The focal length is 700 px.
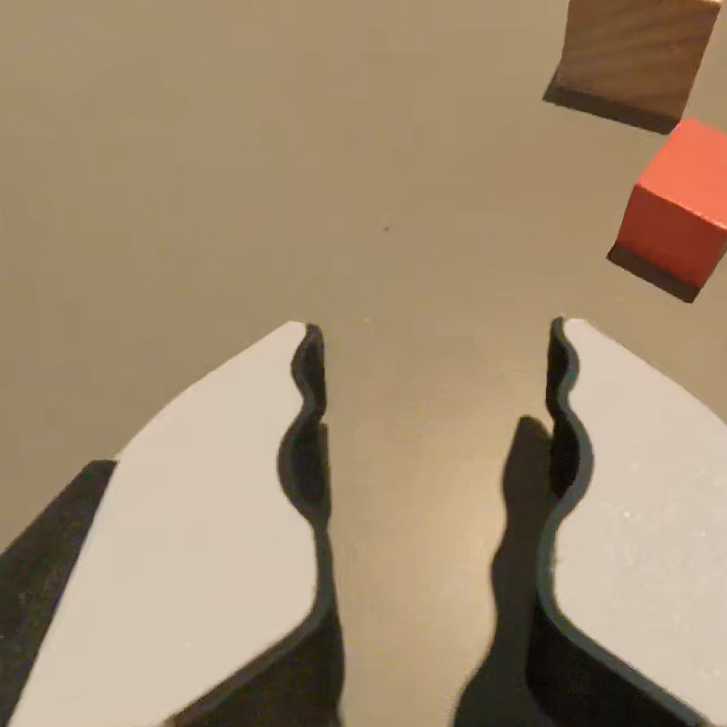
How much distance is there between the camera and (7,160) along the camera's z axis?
225 mm

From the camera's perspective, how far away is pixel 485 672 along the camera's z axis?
143mm

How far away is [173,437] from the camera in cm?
10.1

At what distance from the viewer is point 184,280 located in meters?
0.198

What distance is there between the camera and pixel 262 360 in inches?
4.60

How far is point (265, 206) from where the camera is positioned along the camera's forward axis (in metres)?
0.206

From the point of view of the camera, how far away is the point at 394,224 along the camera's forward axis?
19.7 centimetres
